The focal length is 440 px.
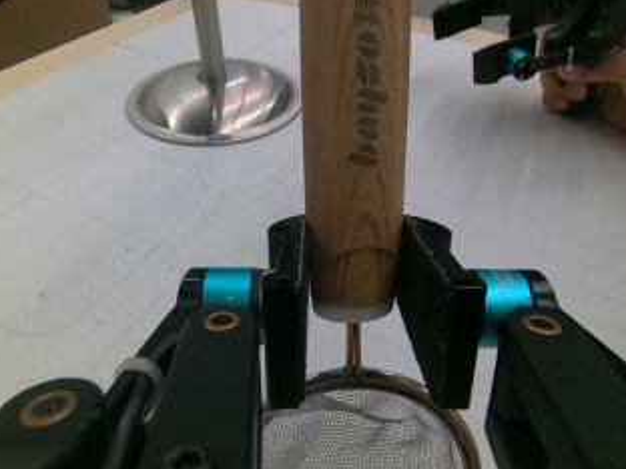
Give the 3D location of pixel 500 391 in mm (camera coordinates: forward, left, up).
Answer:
(71, -31, -26)

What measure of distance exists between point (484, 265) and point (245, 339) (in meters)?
0.214

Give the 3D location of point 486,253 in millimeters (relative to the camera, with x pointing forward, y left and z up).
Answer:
(255, -102, -11)

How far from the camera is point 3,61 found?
1.540 metres

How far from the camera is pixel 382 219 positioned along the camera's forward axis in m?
0.085

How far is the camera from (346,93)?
0.081 m

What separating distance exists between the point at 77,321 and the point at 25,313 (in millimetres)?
28

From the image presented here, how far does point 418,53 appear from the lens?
456 millimetres

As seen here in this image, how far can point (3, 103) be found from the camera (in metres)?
0.360

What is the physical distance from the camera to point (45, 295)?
0.740 ft

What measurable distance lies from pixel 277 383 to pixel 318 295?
0.019 m

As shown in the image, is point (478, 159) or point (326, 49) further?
point (478, 159)

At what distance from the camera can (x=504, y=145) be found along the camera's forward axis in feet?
1.106

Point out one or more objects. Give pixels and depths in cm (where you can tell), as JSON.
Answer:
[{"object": "small mesh strainer", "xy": [360, 425]}, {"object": "steel stand", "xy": [213, 97], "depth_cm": 35.9}]

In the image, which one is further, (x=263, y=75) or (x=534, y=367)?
(x=263, y=75)

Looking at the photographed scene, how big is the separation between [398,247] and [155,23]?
1.746ft

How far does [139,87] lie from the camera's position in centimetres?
37.3

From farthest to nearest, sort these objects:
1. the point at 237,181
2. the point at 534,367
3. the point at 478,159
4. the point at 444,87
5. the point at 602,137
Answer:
the point at 444,87, the point at 602,137, the point at 478,159, the point at 237,181, the point at 534,367
